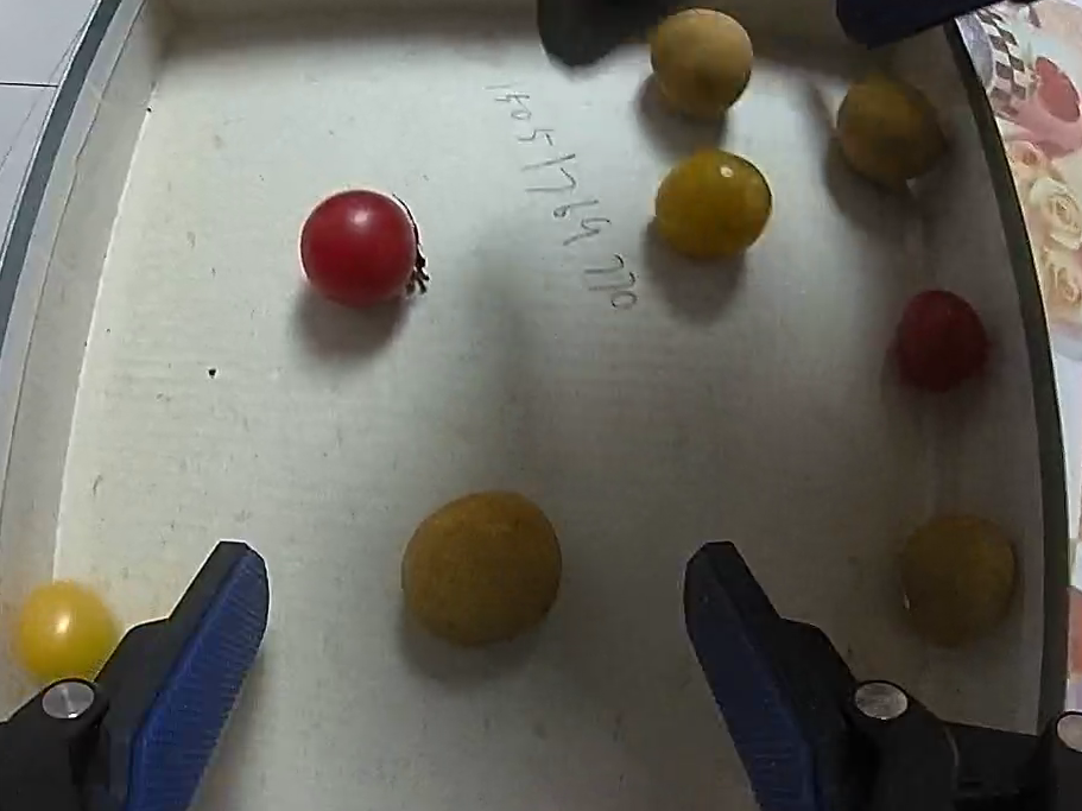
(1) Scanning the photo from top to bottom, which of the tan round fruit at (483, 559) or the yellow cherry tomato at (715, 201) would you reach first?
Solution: the yellow cherry tomato
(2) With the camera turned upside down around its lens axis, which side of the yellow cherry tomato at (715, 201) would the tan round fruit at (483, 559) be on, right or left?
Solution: right
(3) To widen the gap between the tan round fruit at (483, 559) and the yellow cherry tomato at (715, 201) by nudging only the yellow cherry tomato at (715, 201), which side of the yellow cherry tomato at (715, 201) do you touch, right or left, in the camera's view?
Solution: left
